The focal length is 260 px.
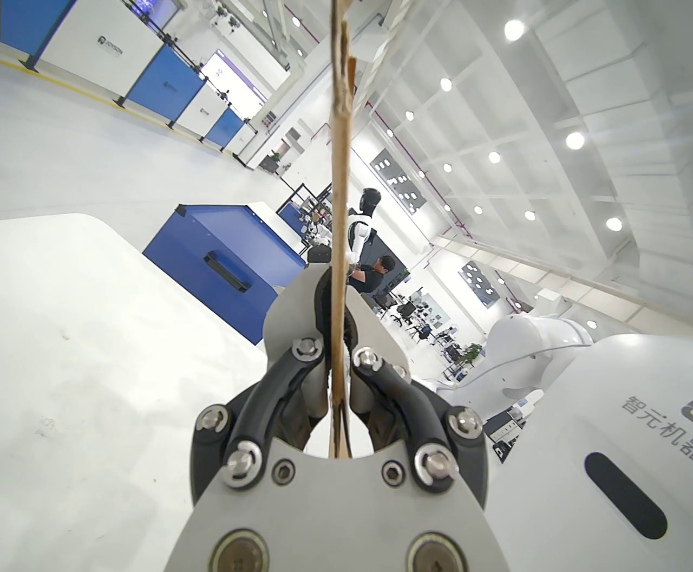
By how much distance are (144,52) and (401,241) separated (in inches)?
235.58

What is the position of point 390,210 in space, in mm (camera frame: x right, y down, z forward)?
(1403, -2196, 6880)

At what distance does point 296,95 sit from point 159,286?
20.843 feet

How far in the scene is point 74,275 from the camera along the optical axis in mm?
428

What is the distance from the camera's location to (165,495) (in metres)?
0.312

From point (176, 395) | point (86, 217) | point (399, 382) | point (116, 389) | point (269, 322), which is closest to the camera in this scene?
point (399, 382)

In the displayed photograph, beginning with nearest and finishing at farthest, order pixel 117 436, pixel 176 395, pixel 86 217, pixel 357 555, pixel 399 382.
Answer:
pixel 357 555 < pixel 399 382 < pixel 117 436 < pixel 176 395 < pixel 86 217

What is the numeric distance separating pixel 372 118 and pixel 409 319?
5.551 m

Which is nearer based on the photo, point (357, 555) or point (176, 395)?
point (357, 555)

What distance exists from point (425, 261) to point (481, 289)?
5.371 feet

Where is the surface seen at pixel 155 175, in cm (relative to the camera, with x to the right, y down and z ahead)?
(-185.6, -119.5, 255.2)

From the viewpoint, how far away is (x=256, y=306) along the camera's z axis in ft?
2.415

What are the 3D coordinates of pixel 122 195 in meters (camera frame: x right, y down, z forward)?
(-1.630, -0.737, 1.879)

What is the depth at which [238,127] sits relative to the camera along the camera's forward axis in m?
5.274

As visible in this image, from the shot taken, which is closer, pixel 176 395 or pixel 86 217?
pixel 176 395

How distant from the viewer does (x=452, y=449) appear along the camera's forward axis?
0.068 m

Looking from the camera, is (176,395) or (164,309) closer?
(176,395)

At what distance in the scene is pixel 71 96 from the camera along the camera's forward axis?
2.294 metres

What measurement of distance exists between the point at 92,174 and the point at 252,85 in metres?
5.257

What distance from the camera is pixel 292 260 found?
121.9 centimetres

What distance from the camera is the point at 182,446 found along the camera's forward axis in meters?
0.376

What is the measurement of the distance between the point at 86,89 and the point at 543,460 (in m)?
4.644

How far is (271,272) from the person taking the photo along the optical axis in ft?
2.780
